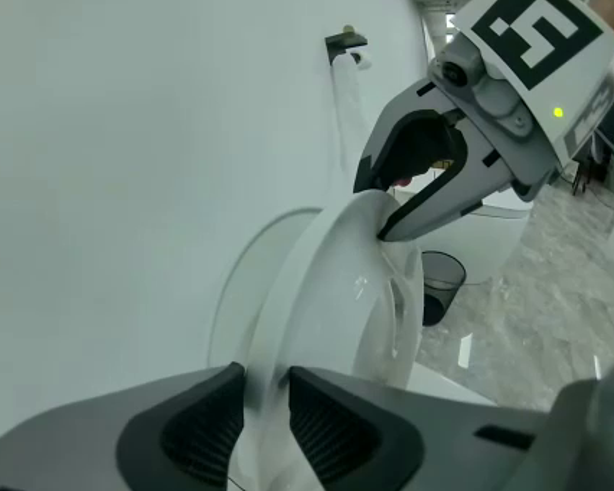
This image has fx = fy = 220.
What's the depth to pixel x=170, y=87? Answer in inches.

It's 10 inches away.

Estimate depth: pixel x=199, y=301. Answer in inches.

Close to 15 inches.

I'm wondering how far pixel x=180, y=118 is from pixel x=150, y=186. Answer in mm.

approx 124 millimetres

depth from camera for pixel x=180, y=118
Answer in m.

The depth is 0.29 metres.

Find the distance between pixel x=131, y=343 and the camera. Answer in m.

Somewhere near 0.27 metres.

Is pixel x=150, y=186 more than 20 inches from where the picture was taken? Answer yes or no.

No

